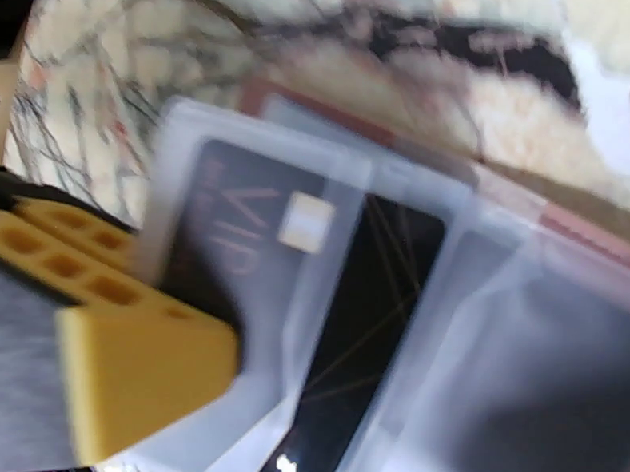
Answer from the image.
Which sideways direction, left or right, would not bring the gripper nearer to the white scuff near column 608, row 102 as the camera sees it?
=> left
Between the black credit card near column 396, row 244 and the white scuff, which would min() with key set to pixel x return, the black credit card near column 396, row 244 or the white scuff?
=> the black credit card
Trimming the image from the top edge downward, which of the black credit card near column 396, row 244 or the white scuff stays visible longer?
=> the black credit card
